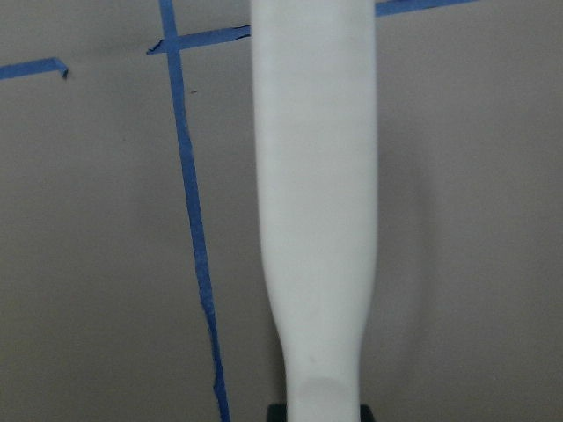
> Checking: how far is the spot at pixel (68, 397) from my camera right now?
0.313 meters
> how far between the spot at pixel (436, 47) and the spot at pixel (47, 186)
0.309 meters
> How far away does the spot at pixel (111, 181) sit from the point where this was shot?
0.308 meters
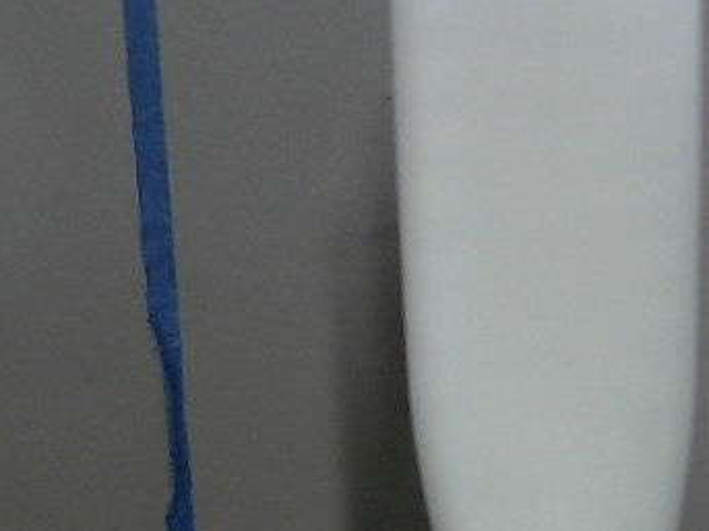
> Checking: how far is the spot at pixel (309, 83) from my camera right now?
0.299 meters
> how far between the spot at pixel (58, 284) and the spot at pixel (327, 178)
0.089 meters
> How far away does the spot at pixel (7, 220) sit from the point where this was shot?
0.307 meters
